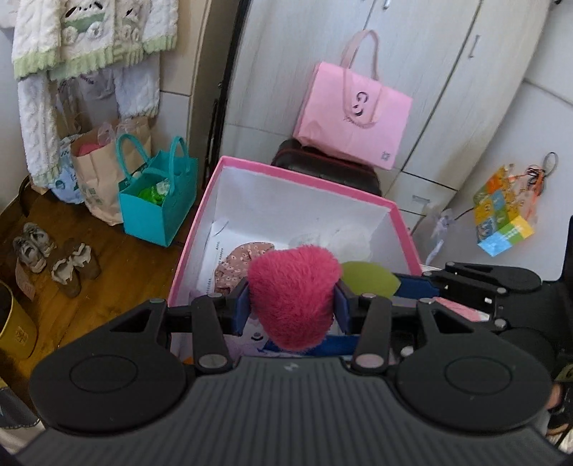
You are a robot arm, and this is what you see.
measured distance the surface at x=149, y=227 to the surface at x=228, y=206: 60 centimetres
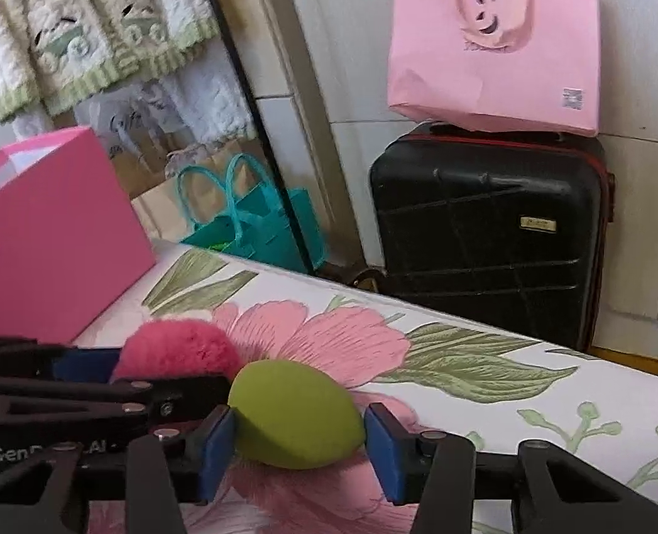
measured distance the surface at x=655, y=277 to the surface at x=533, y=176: 40 centimetres
